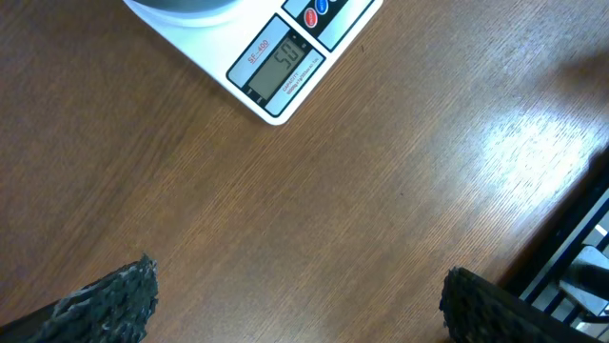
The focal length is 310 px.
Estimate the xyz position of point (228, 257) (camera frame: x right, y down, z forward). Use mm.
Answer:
(-69, 78, 280)

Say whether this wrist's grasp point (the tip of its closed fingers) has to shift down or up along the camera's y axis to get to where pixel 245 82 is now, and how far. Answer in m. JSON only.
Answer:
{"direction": "up", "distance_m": 0.108}

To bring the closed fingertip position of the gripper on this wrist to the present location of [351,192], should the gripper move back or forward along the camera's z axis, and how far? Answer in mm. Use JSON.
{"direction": "forward", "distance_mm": 188}

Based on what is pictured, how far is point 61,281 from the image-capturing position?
0.898ft

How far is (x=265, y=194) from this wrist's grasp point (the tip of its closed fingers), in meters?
0.188

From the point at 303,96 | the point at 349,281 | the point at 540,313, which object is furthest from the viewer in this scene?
the point at 349,281

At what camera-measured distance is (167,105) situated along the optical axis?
27.3cm

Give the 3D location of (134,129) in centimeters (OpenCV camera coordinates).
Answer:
(-15.1, -3.8, 27.3)

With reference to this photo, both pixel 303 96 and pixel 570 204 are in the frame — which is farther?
pixel 570 204

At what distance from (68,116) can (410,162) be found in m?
0.310

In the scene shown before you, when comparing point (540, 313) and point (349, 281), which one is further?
point (349, 281)

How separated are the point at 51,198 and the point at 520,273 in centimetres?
43.6

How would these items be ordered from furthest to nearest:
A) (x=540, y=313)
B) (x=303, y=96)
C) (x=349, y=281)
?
(x=349, y=281) → (x=303, y=96) → (x=540, y=313)

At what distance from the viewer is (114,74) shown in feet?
0.889

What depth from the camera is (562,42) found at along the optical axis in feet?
0.945

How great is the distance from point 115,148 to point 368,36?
0.814 feet

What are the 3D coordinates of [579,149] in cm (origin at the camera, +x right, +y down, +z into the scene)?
(26.2, -2.2, 29.2)

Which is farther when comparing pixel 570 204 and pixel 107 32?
pixel 570 204

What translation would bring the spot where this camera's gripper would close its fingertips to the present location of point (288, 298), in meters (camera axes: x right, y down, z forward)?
(-0.014, 0.083, 0.188)

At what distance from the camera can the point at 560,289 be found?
0.274m

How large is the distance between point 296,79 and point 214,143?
9.2 cm

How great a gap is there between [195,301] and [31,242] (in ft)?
0.504

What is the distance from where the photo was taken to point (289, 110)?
0.264 meters

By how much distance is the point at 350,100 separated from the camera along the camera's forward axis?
11.05 inches

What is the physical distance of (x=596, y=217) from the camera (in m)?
0.275

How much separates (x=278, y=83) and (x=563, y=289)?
310 mm

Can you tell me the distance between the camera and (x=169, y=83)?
27.3 centimetres
